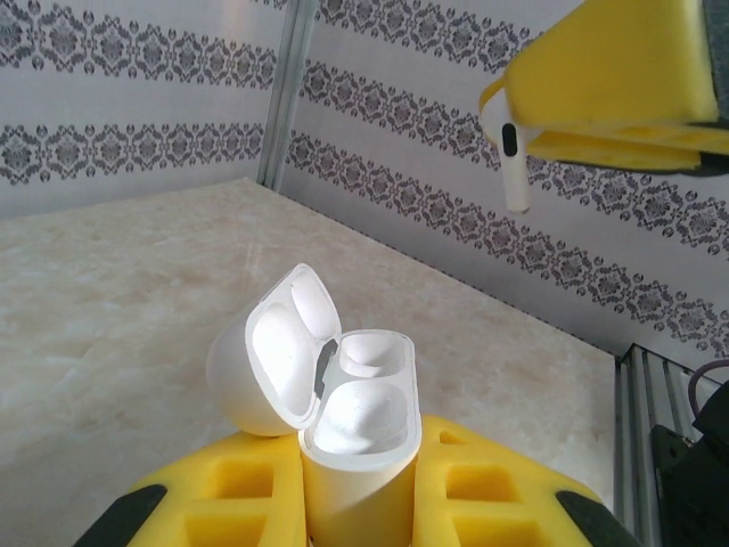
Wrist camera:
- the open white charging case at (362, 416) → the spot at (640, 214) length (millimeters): 703
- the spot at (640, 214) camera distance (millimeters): 640
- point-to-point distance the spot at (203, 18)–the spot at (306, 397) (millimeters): 737
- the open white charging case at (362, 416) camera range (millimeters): 79
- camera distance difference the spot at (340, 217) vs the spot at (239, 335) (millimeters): 820
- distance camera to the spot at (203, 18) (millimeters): 656
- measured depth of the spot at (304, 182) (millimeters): 908
